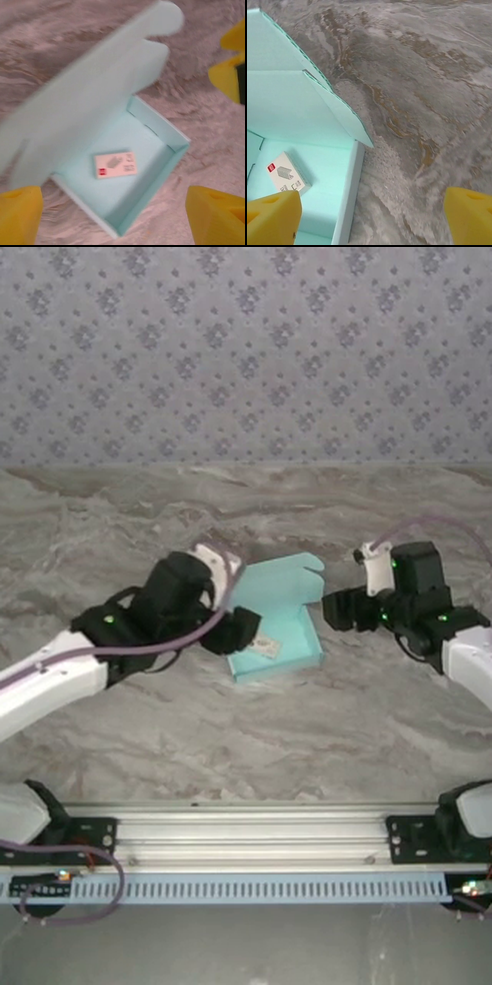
the small card @ (114, 165) separation from fingertips (centimetres): 18
